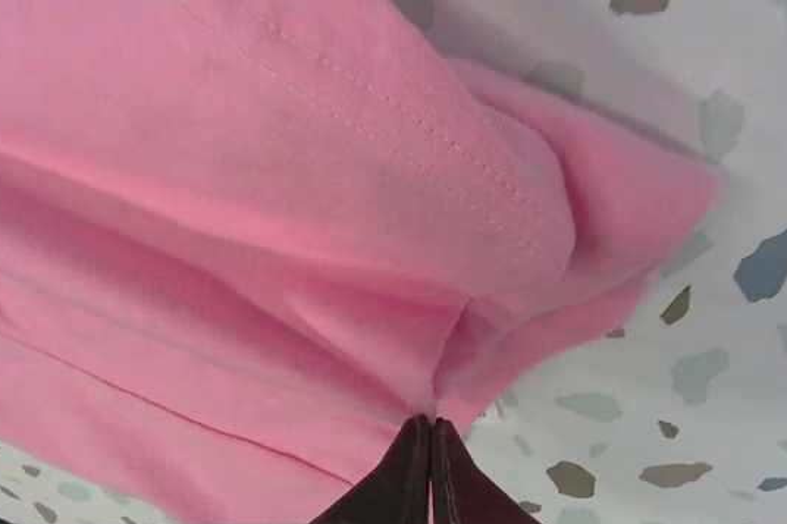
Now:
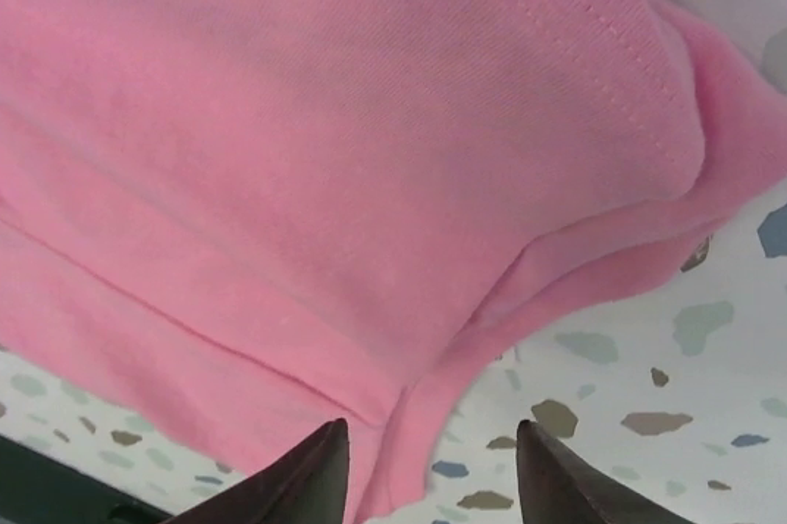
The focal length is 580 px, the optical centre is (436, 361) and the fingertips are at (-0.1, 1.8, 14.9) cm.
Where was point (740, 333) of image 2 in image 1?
[741, 378]
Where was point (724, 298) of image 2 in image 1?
[716, 345]
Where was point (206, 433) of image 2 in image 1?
[221, 519]
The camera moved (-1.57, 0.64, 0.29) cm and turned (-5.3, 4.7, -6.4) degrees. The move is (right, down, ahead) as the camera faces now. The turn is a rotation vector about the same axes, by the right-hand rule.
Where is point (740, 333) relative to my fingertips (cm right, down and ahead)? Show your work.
In image 1: (741, 378)
Lens distortion: small
Without the rotation = (741, 378) rotated by (5.3, -4.7, 6.4) degrees = (682, 355)
Parallax in x = 682 - 740 = -58 px
Pixels from centre = 682 - 436 = 246 px
Depth = (focal length * move right - pixels from centre * move ahead) / parallax = (580 * (-1.57) - 246 * 0.29) / (-58) = (-910.6 - 71.34) / (-58) = -981.94 / (-58) = 16.9 cm
Right of the camera = (x - centre x) * depth / focal length = (740 - 436) * 16.9 / 580 = 8.9 cm
Down from the camera = (y - centre y) * depth / focal length = (333 - 361) * 16.9 / 580 = -0.8 cm
From the fingertips = (right, down, depth) - fingertips = (8.9, -0.8, 16.9) - (-0.1, 1.8, 14.9) = (9.0, -2.6, 2.0) cm
Between the fingers? no
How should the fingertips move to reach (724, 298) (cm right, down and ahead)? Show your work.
In image 1: (716, 345)
Lens distortion: small
Without the rotation = (716, 345) rotated by (5.3, -4.7, 6.4) degrees = (664, 320)
Parallax in x = 664 - 724 = -60 px
Pixels from centre = 664 - 436 = 228 px
Depth = (focal length * move right - pixels from centre * move ahead) / parallax = (580 * (-1.57) - 228 * 0.29) / (-60) = (-910.6 - 66.12) / (-60) = -976.72 / (-60) = 16.3 cm
Right of the camera = (x - centre x) * depth / focal length = (724 - 436) * 16.3 / 580 = 8.1 cm
Down from the camera = (y - centre y) * depth / focal length = (298 - 361) * 16.3 / 580 = -1.8 cm
From the fingertips = (right, down, depth) - fingertips = (8.1, -1.8, 16.3) - (-0.1, 1.8, 14.9) = (8.2, -3.6, 1.4) cm
Between the fingers? no
